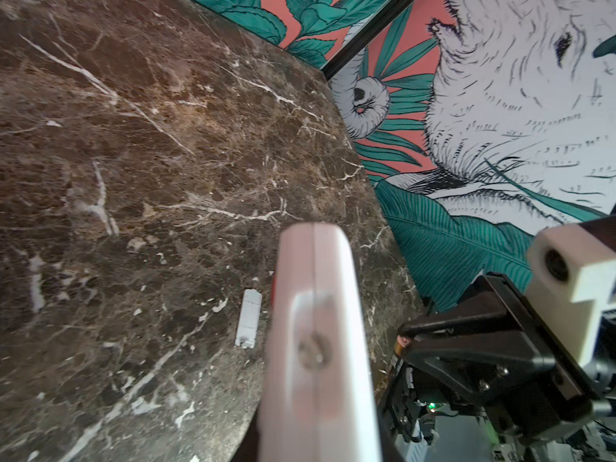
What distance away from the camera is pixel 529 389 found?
180mm

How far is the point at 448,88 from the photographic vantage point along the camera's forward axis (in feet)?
2.124

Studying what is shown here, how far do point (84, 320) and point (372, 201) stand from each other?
616mm

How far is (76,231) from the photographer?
22.4cm

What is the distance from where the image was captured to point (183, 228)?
0.961ft

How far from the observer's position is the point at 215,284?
29.8 centimetres

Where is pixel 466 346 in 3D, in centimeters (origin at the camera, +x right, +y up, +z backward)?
(10.6, -7.3, -17.4)

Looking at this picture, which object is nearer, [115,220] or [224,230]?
[115,220]

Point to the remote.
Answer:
(316, 340)

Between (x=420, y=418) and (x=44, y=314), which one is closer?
(x=420, y=418)

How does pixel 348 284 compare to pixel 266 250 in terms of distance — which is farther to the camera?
pixel 266 250

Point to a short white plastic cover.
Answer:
(249,318)

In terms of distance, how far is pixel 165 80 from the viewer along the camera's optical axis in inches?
13.45

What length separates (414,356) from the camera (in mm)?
182

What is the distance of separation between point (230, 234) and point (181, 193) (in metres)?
0.072

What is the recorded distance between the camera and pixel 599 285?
132mm

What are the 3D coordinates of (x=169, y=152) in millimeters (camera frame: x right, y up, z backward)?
(-165, 88, -311)

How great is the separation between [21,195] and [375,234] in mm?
589

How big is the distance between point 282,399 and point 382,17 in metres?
0.885
